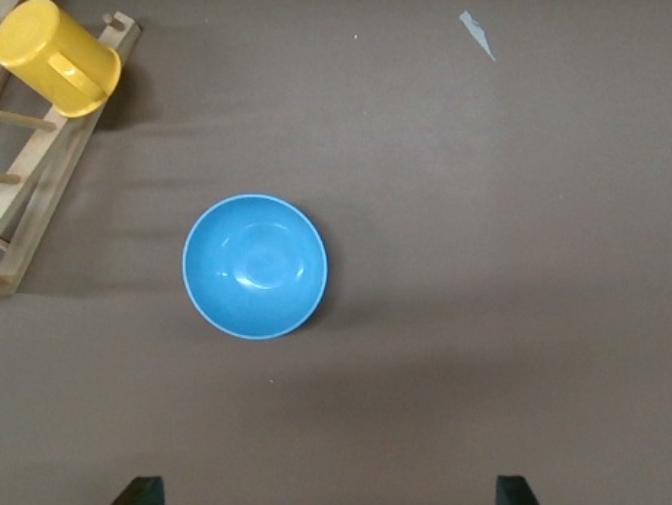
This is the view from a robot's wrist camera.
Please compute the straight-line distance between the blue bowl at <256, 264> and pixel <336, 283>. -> Somewhere around 8.1 centimetres.
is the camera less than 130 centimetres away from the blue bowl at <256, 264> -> Yes.
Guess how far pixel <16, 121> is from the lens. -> It's 47.6 centimetres away.
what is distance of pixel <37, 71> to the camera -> Looks like 46.4 centimetres.
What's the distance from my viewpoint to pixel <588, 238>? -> The camera is 53.9 centimetres from pixel <588, 238>.
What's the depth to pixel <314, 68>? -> Roughly 55.2 centimetres from the viewpoint.
